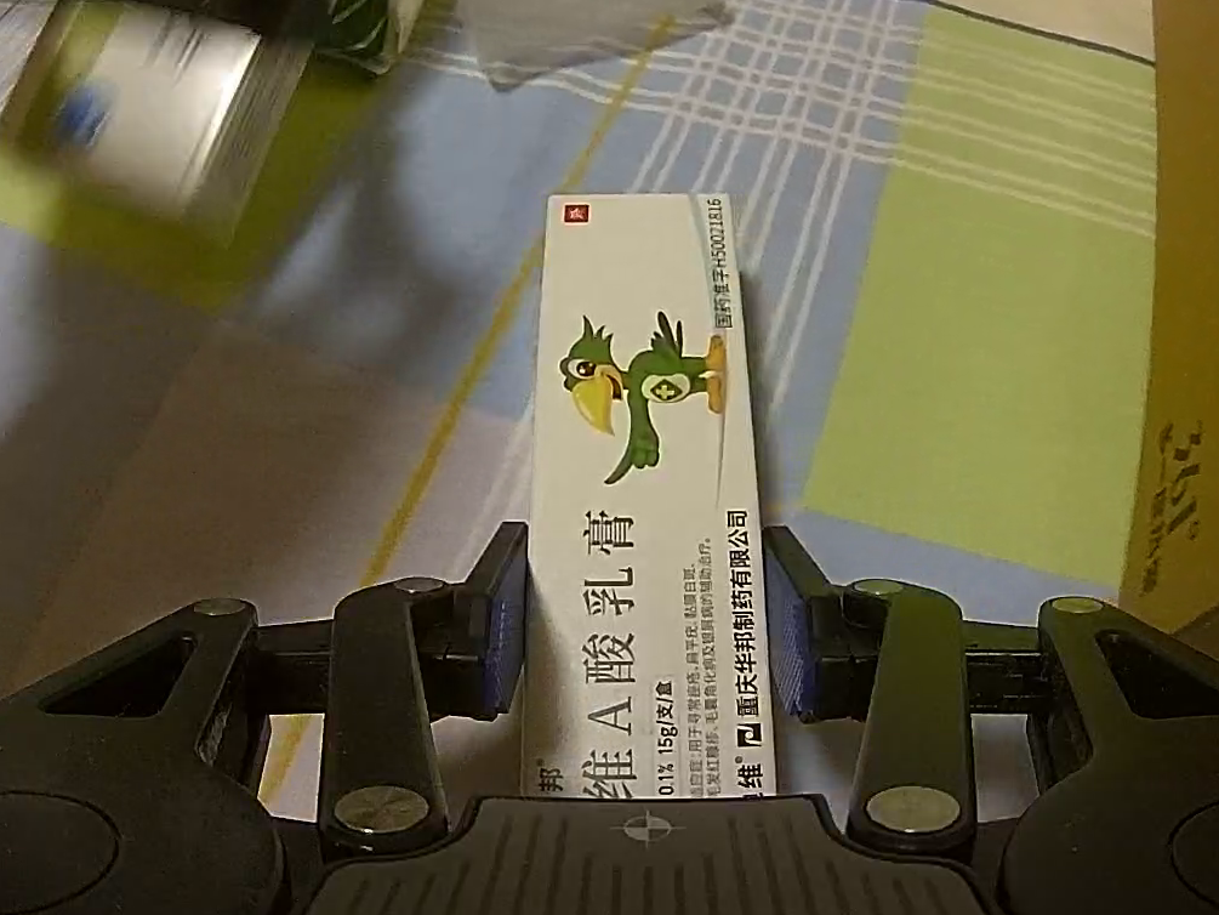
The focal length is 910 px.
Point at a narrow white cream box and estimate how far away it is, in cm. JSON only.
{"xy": [644, 698], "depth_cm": 12.1}
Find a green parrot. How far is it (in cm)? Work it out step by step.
Location: (658, 374)
Opposite edges: (578, 409), (724, 344)
Size in the image = √((724 − 578)² + (409 − 344)²) = 160 px
Real size ≈ 2.7 cm
Distance = focal length × real size / size in the image = 910 × 2.7 / 160 = 15.4 cm
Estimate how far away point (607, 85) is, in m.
0.247
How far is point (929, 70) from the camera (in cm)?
24.6
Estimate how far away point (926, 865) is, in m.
0.052
